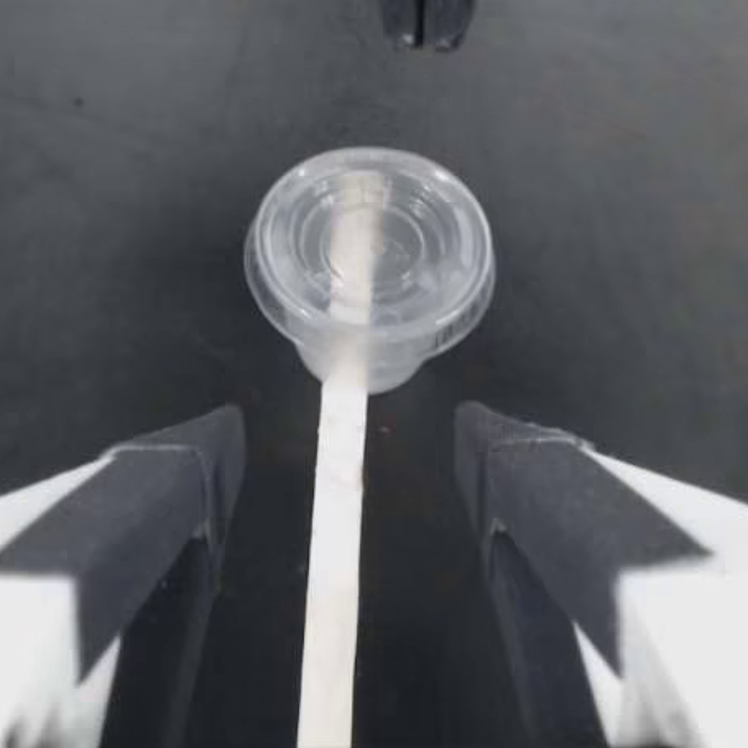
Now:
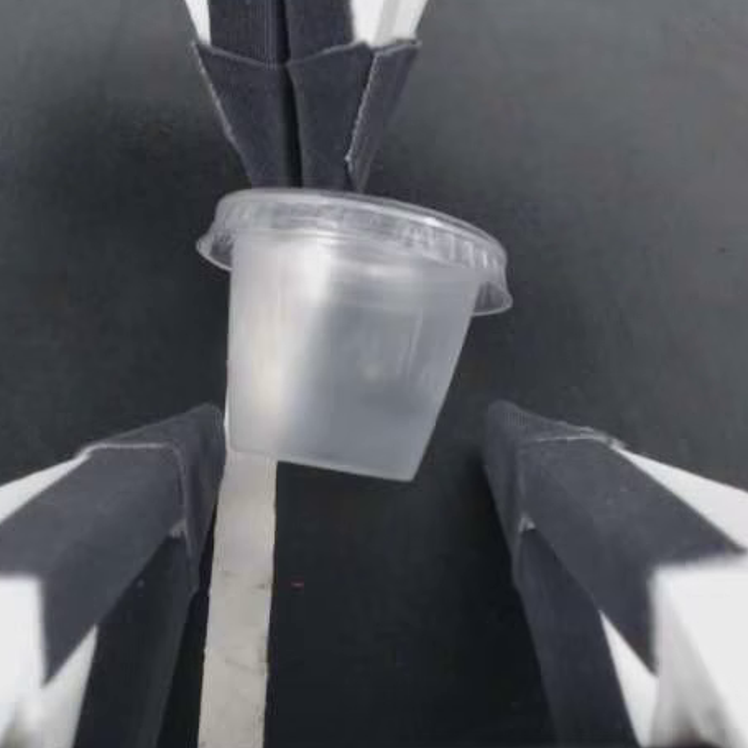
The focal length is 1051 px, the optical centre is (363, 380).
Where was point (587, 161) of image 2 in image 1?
[601, 145]
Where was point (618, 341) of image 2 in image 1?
[625, 272]
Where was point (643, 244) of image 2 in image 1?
[644, 205]
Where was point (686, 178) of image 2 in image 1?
[678, 159]
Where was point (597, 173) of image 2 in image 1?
[609, 154]
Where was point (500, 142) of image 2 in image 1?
[534, 130]
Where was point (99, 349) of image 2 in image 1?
[230, 266]
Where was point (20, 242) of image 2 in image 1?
[169, 190]
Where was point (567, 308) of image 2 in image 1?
[586, 248]
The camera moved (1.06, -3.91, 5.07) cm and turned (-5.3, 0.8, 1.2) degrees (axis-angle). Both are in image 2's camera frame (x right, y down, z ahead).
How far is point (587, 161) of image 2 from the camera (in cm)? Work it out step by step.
Same point in image 1: (601, 145)
Lens distortion: small
Corrected for the turn = (601, 145) rotated by (5.3, -0.8, -1.2) degrees = (585, 36)
Parallax in y = 36 - 161 = -125 px
Pixels from centre = 36 - 380 = -344 px
Depth = (focal length × move down - pixels from centre × move ahead) / parallax = (1051 × (-3.91) - (-344) × 5.07) / (-125) = (-4109.41 - (-1744.08)) / (-125) = -2365.33 / (-125) = 18.9 cm
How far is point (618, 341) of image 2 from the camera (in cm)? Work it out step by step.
Same point in image 1: (625, 272)
Lens distortion: small
Corrected for the turn = (625, 272) rotated by (5.3, -0.8, -1.2) degrees = (610, 168)
Parallax in y = 168 - 341 = -173 px
Pixels from centre = 168 - 380 = -212 px
Depth = (focal length × move down - pixels from centre × move ahead) / parallax = (1051 × (-3.91) - (-212) × 5.07) / (-173) = (-4109.41 - (-1074.84)) / (-173) = -3034.57 / (-173) = 17.5 cm
